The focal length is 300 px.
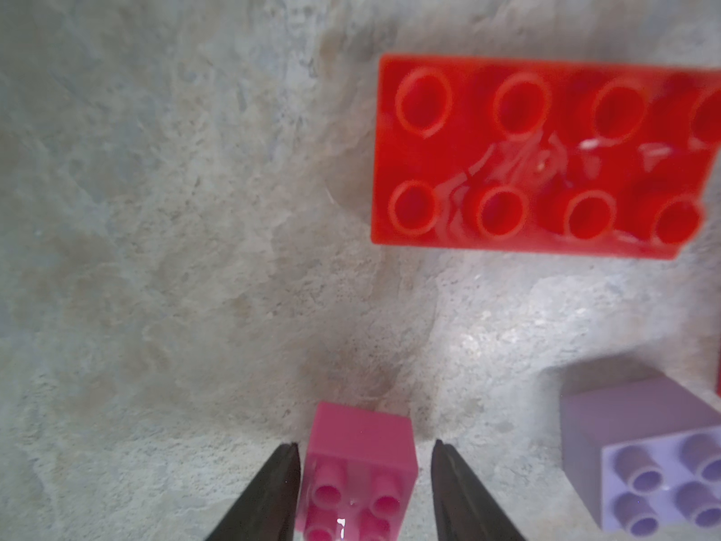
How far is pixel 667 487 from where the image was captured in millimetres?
75

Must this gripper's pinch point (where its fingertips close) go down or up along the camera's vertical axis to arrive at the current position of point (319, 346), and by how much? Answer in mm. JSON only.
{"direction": "up", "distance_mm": 34}

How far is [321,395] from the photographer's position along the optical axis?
0.297 feet

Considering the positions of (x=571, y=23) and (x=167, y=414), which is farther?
(x=167, y=414)

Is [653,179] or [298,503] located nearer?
[653,179]

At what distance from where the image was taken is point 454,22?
0.06 metres

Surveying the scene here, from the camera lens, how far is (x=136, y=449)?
0.10m

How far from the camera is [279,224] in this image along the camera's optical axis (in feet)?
0.26

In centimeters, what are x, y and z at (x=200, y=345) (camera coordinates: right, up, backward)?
(-4.7, -2.0, -8.8)

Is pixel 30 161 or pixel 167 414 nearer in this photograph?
pixel 30 161

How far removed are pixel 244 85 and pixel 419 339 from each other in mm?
72

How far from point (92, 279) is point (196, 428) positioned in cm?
5.2

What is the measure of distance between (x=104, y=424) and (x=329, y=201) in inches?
4.00

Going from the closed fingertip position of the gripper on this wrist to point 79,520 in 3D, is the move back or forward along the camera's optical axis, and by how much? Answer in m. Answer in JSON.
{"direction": "forward", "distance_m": 0.020}

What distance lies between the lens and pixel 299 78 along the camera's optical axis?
69mm

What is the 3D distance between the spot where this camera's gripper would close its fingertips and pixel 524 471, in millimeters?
53

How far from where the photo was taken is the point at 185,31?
67 millimetres

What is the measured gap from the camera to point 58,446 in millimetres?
102

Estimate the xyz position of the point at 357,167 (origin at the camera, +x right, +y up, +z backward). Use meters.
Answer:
(-0.001, 0.023, -0.073)

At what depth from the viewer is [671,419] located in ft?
0.25

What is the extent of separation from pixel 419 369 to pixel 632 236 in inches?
2.26

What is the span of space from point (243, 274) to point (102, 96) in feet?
0.16

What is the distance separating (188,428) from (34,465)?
0.06 metres

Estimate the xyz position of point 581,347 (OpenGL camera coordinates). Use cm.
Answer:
(6.3, -2.1, -8.4)

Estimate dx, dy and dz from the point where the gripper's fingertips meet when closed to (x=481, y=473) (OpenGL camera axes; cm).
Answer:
(3.8, -0.9, -0.4)
